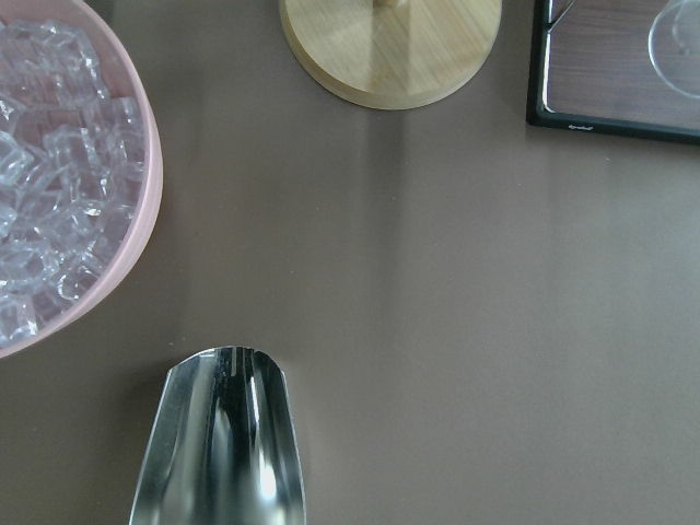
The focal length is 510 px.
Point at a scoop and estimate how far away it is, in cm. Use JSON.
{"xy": [220, 465], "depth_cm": 29.5}
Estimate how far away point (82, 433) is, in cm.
31.6
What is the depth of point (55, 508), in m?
0.310
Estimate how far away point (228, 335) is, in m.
0.325
